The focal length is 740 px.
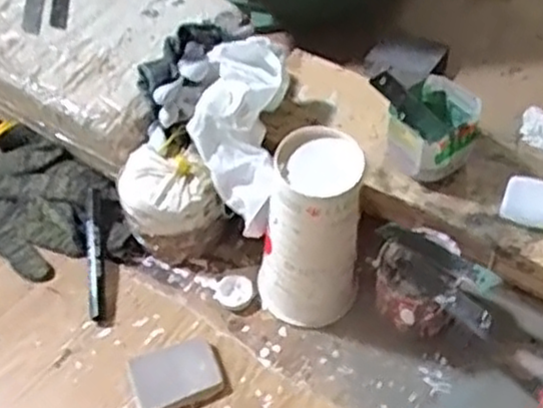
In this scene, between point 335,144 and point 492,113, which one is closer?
point 335,144

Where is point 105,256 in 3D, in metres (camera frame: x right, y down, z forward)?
(-0.150, 0.047, 0.674)

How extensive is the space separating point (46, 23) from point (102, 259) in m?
0.23

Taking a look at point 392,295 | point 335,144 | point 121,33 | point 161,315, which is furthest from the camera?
point 121,33

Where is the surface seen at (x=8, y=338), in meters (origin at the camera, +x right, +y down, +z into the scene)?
(-0.226, 0.116, 0.642)

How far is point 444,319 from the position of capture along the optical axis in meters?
0.61

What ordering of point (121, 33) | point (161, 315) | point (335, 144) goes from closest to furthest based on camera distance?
point (335, 144)
point (161, 315)
point (121, 33)

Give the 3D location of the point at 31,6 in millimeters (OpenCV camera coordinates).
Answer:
(-231, -190, 727)

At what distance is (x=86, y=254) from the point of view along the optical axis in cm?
66.6

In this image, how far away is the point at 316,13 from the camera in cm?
79.1

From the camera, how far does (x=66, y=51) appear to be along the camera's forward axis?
27.67 inches

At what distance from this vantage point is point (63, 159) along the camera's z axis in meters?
0.73

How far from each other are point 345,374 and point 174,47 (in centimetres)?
31.4

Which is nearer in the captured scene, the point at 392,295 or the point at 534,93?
the point at 392,295

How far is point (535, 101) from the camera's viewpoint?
75.3 cm

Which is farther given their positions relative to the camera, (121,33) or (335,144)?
(121,33)

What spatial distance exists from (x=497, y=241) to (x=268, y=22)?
0.39 meters

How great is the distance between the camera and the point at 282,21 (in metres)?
0.83

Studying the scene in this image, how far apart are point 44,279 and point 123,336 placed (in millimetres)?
100

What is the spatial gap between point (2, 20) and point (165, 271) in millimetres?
292

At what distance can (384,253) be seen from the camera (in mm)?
581

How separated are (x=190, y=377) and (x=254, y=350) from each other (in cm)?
5.8

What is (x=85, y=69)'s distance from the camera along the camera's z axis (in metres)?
0.69
